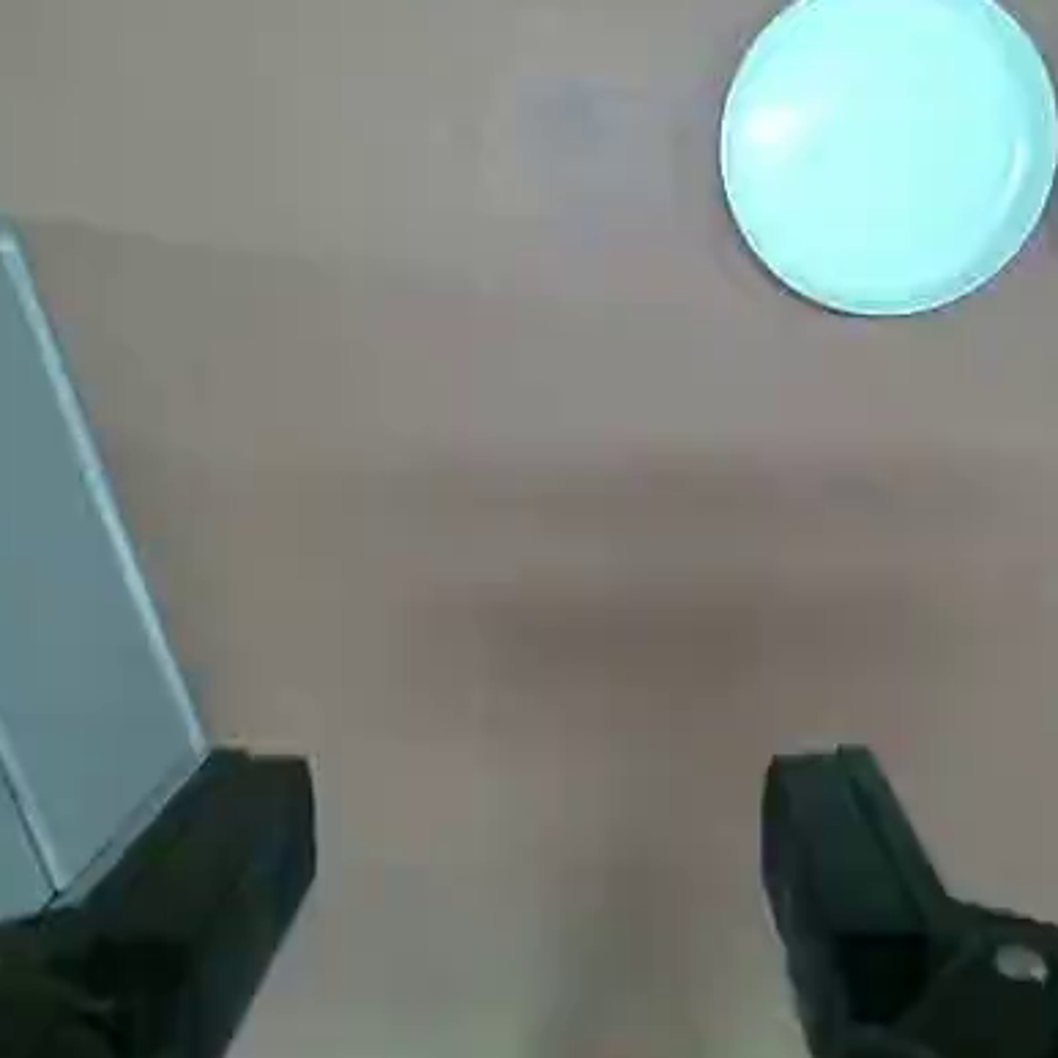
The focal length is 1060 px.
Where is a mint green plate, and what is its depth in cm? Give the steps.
Pixel: (887, 127)
Opposite edges: (723, 142), (1056, 142)
Span in pixels = 1056 - 723 = 333 px
Physical span ≈ 18.2 cm
Depth = focal length * physical span / span in pixels = 1060 * 18.2 / 333 = 57.9 cm
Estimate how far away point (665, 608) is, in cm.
63.8
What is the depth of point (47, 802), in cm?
49.7
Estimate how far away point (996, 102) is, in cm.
58.4
